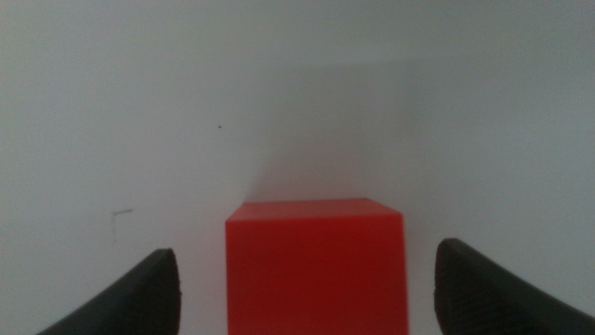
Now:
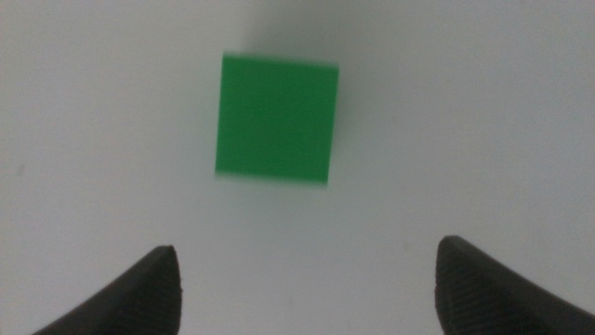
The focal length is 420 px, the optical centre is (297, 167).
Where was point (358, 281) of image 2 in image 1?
out of view
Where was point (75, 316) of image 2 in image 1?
on the gripper
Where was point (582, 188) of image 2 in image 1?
out of view
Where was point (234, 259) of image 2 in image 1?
out of view
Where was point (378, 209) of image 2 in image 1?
out of view
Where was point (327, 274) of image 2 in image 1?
out of view
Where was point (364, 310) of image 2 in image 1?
out of view
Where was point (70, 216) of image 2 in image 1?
out of view
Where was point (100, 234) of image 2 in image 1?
out of view
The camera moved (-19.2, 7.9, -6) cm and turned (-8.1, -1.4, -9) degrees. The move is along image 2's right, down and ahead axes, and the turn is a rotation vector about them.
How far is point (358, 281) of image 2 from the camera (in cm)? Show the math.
In image 1: out of view, so can't triangulate
Depth: about 23.7 cm
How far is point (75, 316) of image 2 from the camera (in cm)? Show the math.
In image 1: it moves with the camera, so can't triangulate
Depth: about 8.2 cm
